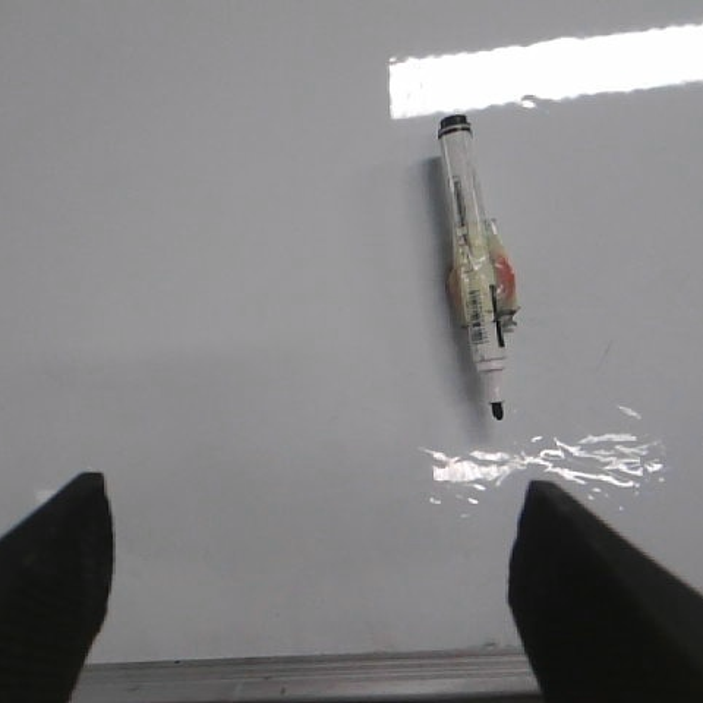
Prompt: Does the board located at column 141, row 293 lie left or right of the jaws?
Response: Left.

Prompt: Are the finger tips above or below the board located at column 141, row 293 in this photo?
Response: Below.

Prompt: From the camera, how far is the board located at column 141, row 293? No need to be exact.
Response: 14 inches.

